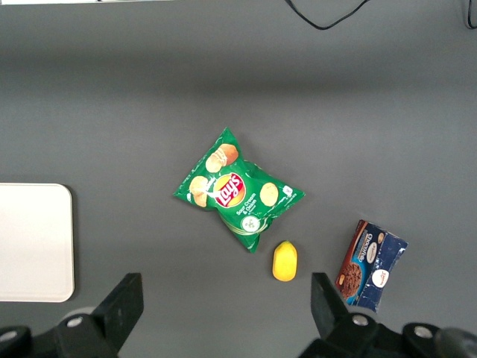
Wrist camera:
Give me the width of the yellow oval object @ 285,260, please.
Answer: about 0.046 meters
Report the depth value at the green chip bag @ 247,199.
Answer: about 0.550 meters
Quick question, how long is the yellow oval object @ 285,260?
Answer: about 0.079 meters
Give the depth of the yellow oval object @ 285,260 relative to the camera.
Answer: about 0.575 meters
